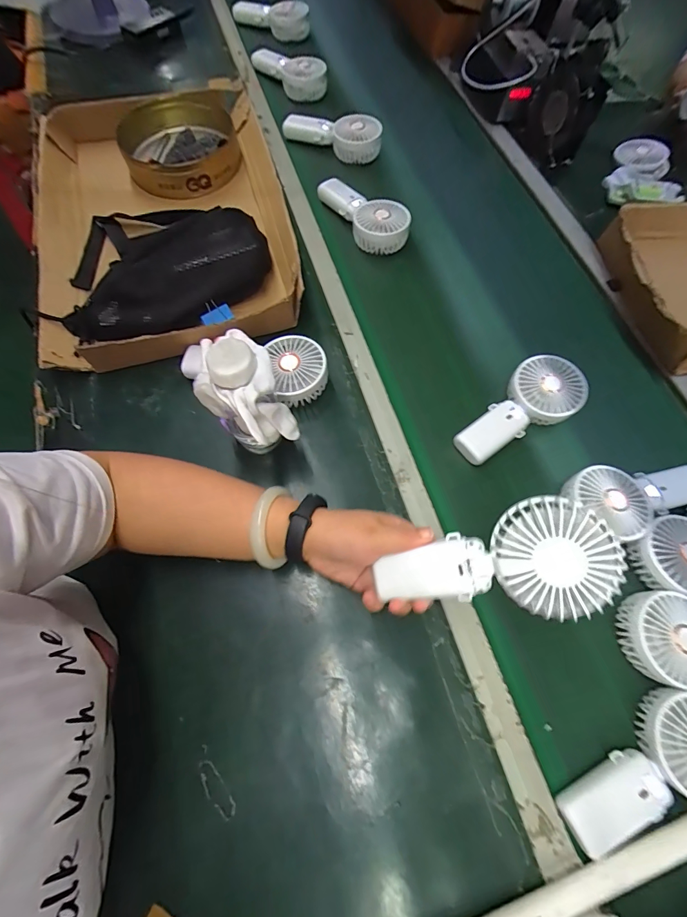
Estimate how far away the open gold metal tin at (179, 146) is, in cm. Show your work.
Edges: (118, 146), (239, 146)
Real span ≈ 20.6 cm
Apparent span = 239 − 118 = 121 px
Focal length ≈ 370 px
Distance from the camera = focal length × real span / apparent span = 370 × 20.6 / 121 = 63.0 cm
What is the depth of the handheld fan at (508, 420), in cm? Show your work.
Edges: (453, 443), (584, 374)
Real span ≈ 19.2 cm
Apparent span = √((584 − 453)² + (443 − 374)²) = 148 px
Distance from the camera = focal length × real span / apparent span = 370 × 19.2 / 148 = 48.0 cm
